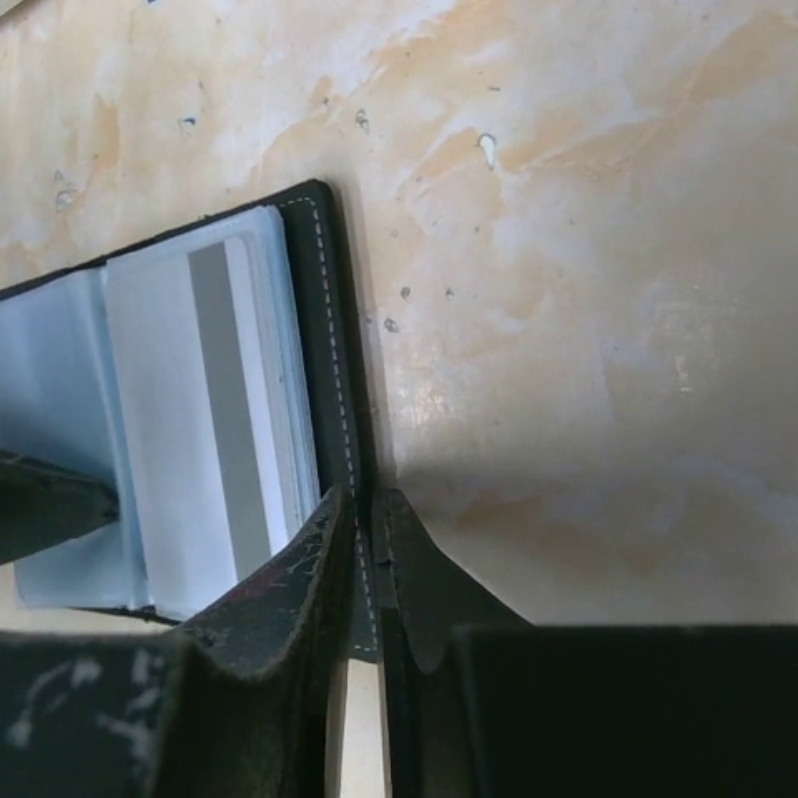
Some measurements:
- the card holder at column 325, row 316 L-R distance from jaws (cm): left 0.8
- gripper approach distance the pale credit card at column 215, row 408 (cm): 2.7
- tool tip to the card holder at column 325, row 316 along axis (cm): 3.1
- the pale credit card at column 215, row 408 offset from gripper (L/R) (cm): left 3.5
